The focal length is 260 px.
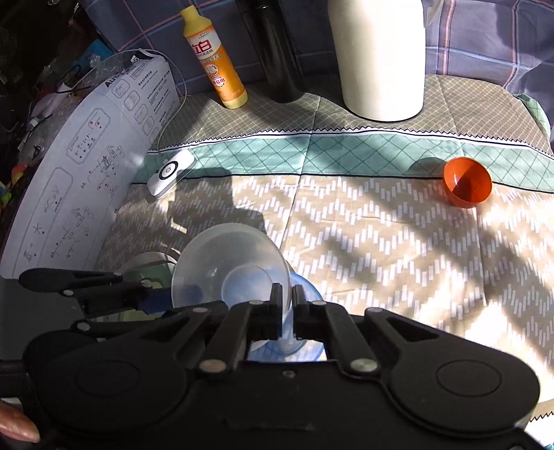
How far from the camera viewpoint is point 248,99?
1.624ft

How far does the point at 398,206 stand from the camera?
291mm

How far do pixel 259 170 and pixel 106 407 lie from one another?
1.196 ft

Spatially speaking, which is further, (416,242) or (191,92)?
(191,92)

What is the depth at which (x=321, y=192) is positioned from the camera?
329mm

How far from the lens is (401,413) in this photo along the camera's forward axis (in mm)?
38

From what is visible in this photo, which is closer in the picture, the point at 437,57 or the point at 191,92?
the point at 437,57

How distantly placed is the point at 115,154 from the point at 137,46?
301 millimetres

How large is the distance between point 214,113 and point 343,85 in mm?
280

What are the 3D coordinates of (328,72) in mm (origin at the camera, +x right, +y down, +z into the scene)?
(87, -331, 472)

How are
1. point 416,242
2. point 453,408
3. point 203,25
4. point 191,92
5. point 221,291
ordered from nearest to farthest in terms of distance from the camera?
point 453,408 → point 221,291 → point 416,242 → point 203,25 → point 191,92

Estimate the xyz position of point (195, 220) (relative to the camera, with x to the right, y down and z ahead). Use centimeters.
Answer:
(-13.5, -1.1, 36.2)

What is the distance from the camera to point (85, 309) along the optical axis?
4.70 inches

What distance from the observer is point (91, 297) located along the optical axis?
0.124 m

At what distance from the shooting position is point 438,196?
0.281m

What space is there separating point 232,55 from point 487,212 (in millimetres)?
557

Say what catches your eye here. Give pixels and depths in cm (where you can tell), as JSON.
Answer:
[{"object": "blue bowl", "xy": [305, 287]}, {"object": "big white jug", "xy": [381, 59], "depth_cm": 28.2}, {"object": "small orange bowl", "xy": [467, 182], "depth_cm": 26.8}, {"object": "yellow soap bottle", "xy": [214, 59], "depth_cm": 38.6}, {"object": "black flask", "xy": [277, 51], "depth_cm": 36.7}]

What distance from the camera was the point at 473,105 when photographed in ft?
1.108
